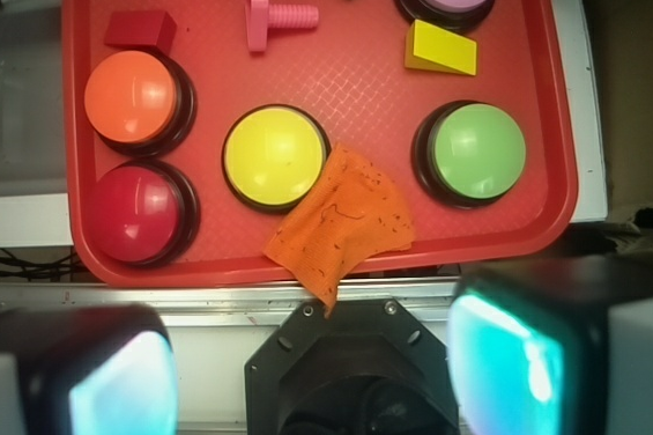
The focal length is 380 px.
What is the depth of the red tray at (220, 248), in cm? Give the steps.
Real span ≈ 39.6 cm
Opposite edges: (66, 117), (560, 70)
Apparent span = √((560 − 66)² + (117 − 70)²) = 496 px
Distance = focal length × real span ÷ apparent span = 380 × 39.6 ÷ 496 = 30.3 cm
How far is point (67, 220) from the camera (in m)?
0.296
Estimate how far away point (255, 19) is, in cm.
27.8
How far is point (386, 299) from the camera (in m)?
0.284
